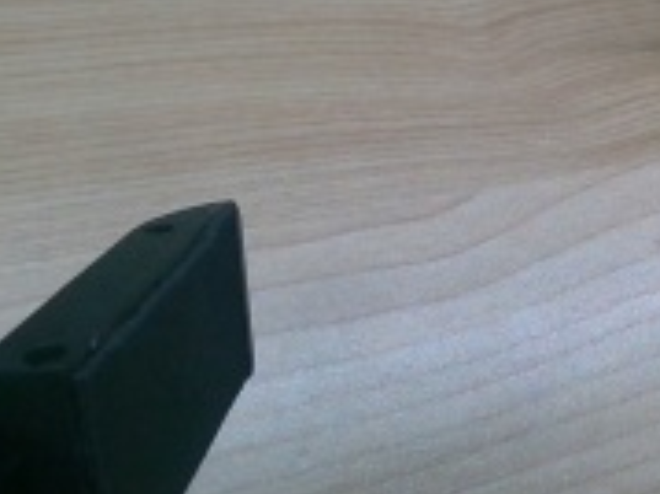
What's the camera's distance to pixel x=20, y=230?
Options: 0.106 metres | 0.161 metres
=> 0.161 metres
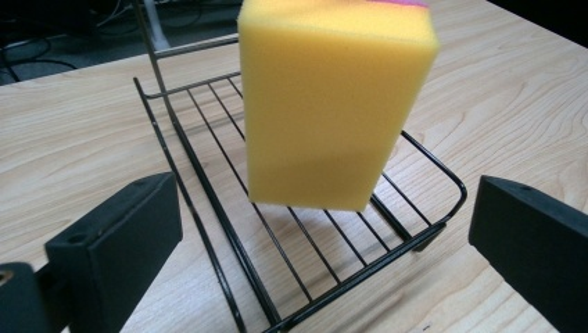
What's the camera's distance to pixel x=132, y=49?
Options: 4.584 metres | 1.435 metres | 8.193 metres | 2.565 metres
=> 1.435 metres
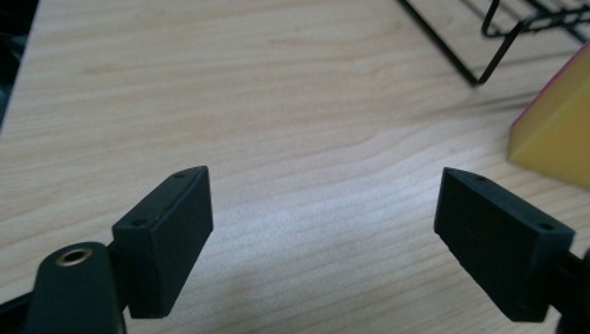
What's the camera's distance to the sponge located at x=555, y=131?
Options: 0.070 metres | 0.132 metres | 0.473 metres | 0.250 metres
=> 0.132 metres
